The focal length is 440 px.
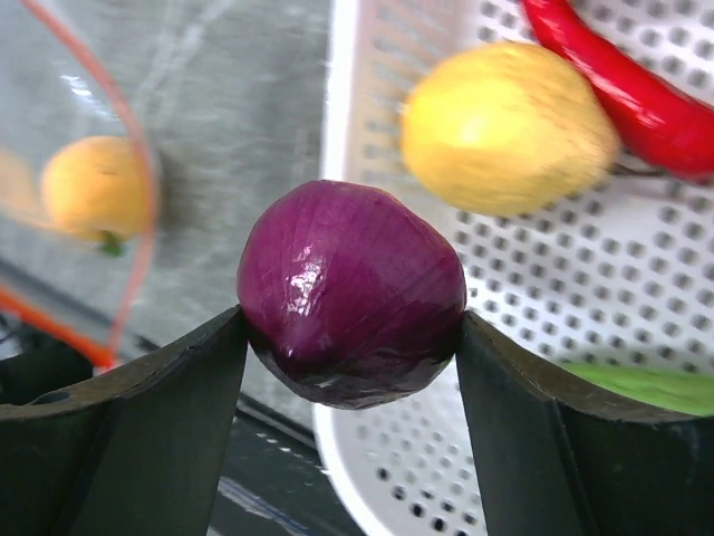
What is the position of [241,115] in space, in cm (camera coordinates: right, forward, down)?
(-9.0, 31.6, -10.8)

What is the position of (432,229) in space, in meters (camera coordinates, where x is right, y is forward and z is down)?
(0.021, 0.137, -0.011)

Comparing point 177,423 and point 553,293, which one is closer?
point 177,423

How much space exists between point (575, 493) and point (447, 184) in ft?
0.454

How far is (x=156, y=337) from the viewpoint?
39.9 centimetres

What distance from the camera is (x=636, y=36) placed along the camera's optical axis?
19.8 cm

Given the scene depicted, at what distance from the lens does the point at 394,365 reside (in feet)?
0.407

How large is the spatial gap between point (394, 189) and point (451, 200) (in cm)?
3.8

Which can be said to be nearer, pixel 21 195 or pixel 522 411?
pixel 522 411

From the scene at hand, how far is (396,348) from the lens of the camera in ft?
0.401

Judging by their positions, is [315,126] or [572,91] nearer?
[572,91]

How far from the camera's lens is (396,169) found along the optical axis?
218mm

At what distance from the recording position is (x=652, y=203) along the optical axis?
0.205m

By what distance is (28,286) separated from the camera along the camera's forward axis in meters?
0.493

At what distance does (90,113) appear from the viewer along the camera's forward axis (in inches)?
15.55

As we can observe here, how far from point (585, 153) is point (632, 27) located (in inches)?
3.28

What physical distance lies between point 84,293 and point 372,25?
1.346ft
